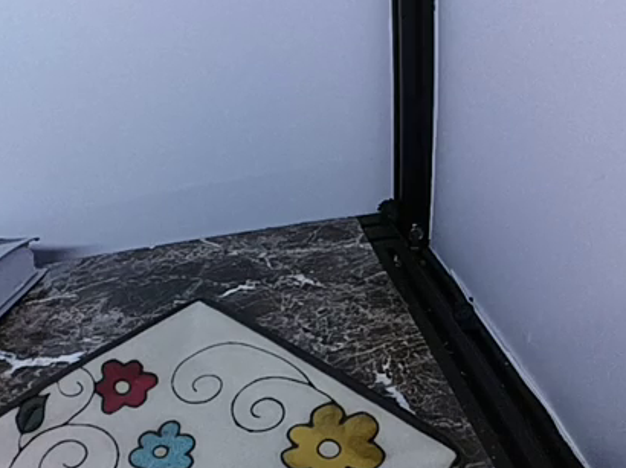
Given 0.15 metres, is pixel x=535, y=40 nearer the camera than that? No.
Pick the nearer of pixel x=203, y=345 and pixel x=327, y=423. Pixel x=327, y=423.
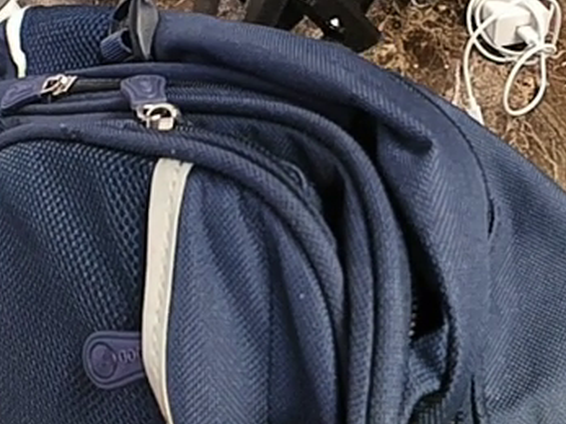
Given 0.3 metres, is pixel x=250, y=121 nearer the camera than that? Yes.
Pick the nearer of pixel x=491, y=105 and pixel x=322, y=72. Pixel x=322, y=72.
